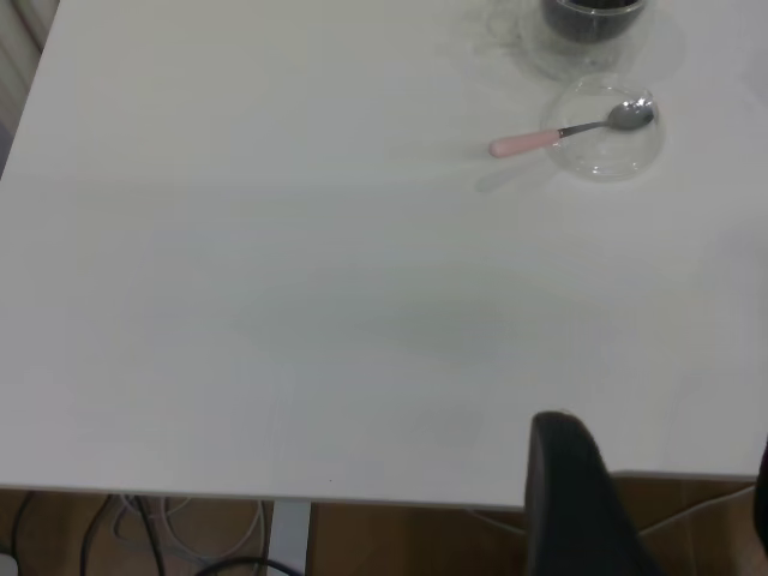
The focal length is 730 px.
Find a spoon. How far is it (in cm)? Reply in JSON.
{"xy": [628, 117], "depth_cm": 55.4}
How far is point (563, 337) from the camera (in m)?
0.487
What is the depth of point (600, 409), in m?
0.467
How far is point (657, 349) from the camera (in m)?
0.481
